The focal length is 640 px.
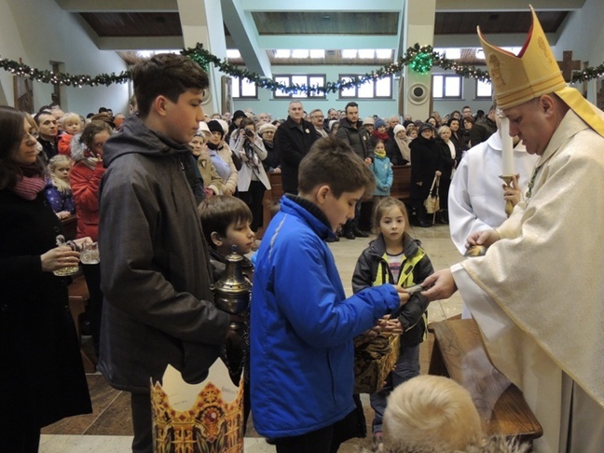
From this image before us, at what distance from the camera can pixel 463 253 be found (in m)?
2.68

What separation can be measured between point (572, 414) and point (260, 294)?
113 cm

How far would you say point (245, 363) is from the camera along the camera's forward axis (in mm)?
2227

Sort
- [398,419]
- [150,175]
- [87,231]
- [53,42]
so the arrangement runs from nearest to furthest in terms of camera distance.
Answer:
[398,419] < [150,175] < [87,231] < [53,42]

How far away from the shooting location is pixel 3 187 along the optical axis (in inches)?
88.5

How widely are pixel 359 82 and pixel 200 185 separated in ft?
31.0

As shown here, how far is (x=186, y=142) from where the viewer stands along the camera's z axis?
1973mm

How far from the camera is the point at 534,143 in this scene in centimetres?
227

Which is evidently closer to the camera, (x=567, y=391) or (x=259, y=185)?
(x=567, y=391)

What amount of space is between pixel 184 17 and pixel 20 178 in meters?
10.2

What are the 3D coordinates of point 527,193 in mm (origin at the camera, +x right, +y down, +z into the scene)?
(850, -125, 2436)

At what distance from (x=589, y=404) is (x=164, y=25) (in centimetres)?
1780

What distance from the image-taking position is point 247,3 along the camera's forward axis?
53.7 feet

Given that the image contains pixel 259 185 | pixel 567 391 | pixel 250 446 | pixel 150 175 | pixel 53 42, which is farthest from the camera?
pixel 53 42

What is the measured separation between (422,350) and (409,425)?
301 centimetres

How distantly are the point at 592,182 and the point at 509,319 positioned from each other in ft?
1.65

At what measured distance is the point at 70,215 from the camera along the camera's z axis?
472 cm

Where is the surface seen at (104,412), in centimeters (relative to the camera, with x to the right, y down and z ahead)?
(-108, 102, 347)

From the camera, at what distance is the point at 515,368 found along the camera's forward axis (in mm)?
2164

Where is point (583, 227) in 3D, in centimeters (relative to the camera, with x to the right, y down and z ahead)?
(86, 0, 197)

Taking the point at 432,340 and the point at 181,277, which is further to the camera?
the point at 432,340

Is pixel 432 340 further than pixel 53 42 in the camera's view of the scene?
No

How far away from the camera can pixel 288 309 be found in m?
1.85
